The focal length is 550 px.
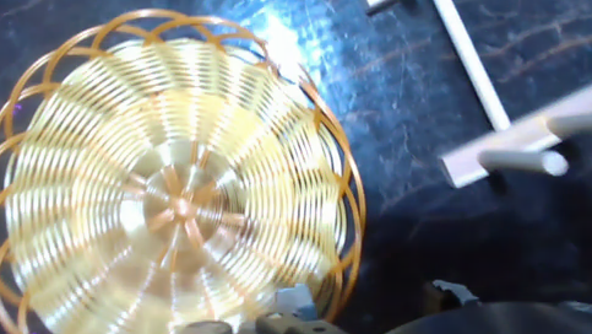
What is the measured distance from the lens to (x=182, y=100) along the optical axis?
1.094 feet

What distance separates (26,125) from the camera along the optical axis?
1.069 feet

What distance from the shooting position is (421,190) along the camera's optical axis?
1.116 ft

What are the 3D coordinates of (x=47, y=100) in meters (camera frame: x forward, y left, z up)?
(0.315, 0.143, 0.038)

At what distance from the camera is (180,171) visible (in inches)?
13.26

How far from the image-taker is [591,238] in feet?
1.105

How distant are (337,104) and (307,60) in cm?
3.3

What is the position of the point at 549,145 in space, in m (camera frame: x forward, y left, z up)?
(0.336, -0.149, 0.013)

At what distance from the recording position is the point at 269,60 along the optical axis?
0.312m

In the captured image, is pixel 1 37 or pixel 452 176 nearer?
pixel 452 176

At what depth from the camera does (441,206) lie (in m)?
0.340

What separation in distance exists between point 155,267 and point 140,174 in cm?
5.7

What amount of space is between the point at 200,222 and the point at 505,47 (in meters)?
0.211

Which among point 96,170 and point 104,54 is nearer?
point 104,54

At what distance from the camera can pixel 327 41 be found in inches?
13.41

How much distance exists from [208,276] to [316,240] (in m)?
0.072

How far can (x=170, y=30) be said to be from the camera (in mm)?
316

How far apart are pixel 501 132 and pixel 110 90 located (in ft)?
0.752

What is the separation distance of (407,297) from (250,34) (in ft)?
0.598

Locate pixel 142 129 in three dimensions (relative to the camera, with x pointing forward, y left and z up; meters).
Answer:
(0.336, 0.094, 0.023)
